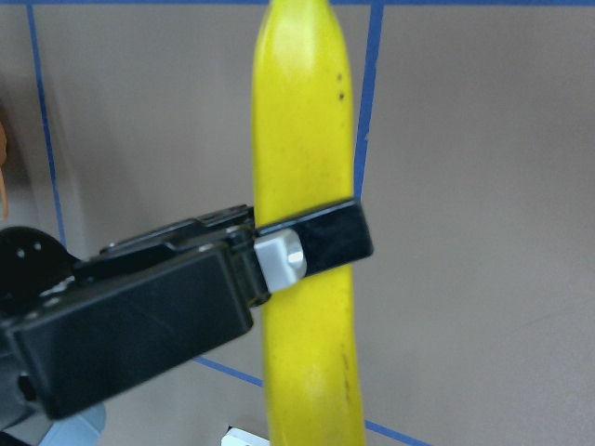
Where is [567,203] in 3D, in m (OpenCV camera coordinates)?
(0.199, -0.014, 0.316)

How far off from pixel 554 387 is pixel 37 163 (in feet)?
2.093

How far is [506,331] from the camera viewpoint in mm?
363

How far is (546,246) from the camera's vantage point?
0.330 metres

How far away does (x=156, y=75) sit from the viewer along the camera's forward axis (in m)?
0.445

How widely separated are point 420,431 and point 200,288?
39.2 cm

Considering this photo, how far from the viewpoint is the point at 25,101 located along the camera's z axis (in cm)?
54.6

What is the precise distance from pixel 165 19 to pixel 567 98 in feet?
1.181

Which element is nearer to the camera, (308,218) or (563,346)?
(308,218)

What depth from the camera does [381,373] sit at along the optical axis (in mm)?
429

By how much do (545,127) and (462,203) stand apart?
3.16 inches

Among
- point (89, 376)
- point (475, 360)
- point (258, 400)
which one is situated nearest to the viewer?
point (89, 376)

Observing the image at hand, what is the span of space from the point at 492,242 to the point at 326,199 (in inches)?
10.40

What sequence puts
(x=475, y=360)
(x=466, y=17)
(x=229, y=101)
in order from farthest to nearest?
1. (x=229, y=101)
2. (x=475, y=360)
3. (x=466, y=17)

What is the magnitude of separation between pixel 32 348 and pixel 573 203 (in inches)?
13.47

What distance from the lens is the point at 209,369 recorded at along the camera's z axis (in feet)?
1.750

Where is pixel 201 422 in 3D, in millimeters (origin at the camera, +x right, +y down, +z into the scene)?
(-128, 267, 569)

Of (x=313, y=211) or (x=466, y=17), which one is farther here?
(x=466, y=17)

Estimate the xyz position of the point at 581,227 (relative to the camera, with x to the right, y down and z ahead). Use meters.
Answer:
(0.210, 0.004, 0.316)

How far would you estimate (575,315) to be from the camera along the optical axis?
0.335 m

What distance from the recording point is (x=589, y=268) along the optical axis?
0.322 m

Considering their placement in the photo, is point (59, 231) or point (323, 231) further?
point (59, 231)

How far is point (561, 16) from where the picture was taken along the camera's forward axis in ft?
0.938
